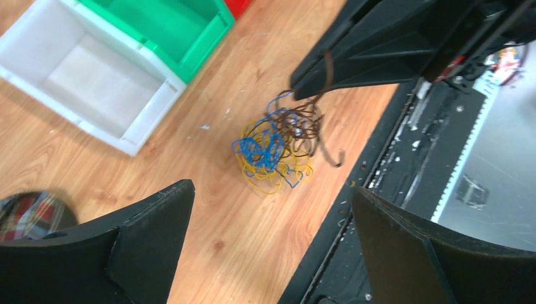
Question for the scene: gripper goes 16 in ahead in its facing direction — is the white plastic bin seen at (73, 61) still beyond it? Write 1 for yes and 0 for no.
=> 0
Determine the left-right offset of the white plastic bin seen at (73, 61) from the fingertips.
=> Left: 28.9 cm
